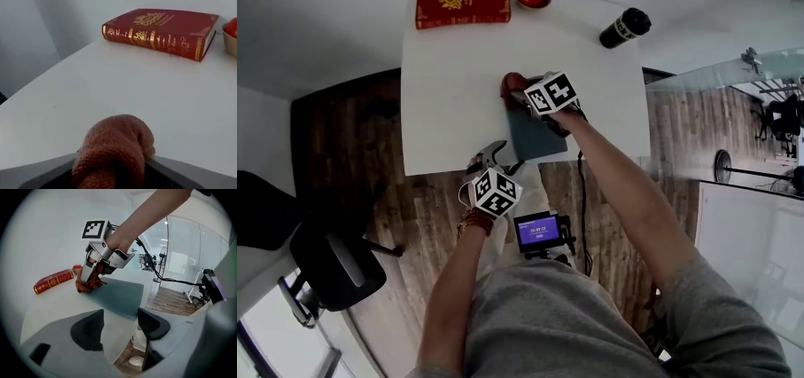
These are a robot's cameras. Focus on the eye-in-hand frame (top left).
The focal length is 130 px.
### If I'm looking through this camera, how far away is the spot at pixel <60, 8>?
The spot at pixel <60, 8> sits about 749 mm away.

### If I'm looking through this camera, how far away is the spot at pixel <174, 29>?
The spot at pixel <174, 29> sits about 248 mm away.

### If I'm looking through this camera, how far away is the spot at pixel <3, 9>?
The spot at pixel <3, 9> sits about 798 mm away.

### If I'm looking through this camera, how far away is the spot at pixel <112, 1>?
The spot at pixel <112, 1> sits about 469 mm away.

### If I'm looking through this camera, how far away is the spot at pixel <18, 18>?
The spot at pixel <18, 18> sits about 921 mm away.

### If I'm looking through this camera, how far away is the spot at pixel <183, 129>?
The spot at pixel <183, 129> sits about 153 mm away.

